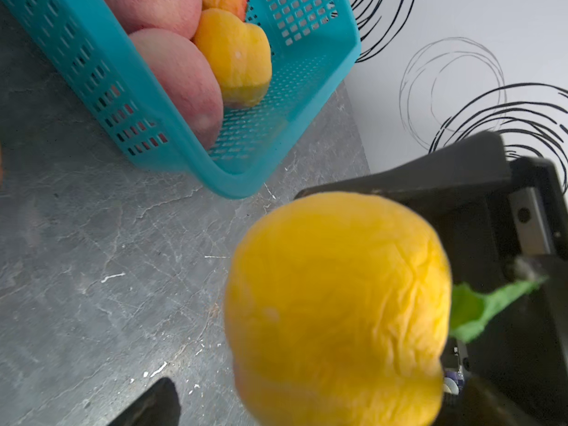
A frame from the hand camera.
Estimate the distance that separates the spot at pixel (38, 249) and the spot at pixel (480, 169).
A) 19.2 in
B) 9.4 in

B

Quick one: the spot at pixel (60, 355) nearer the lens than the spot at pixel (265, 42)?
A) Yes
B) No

A

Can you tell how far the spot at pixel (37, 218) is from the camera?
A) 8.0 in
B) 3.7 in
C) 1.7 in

A

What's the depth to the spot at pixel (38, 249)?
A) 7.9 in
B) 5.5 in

A

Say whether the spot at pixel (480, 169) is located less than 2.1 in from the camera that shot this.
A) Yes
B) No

B

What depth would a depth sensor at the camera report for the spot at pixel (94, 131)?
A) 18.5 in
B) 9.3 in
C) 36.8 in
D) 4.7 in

B

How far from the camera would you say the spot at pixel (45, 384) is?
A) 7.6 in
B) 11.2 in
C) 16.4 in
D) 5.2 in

A

